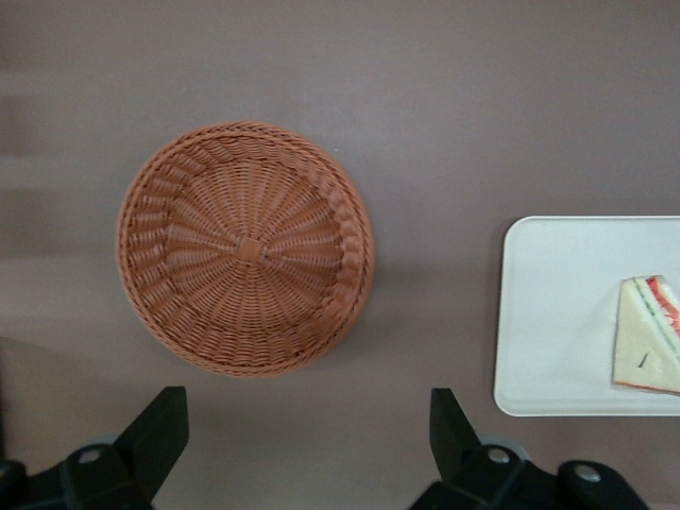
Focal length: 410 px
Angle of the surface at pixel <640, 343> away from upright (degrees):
90°
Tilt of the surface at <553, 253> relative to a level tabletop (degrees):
0°
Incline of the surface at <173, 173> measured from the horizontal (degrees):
62°
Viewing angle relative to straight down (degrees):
9°
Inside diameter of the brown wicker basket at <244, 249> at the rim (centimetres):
27.4 cm
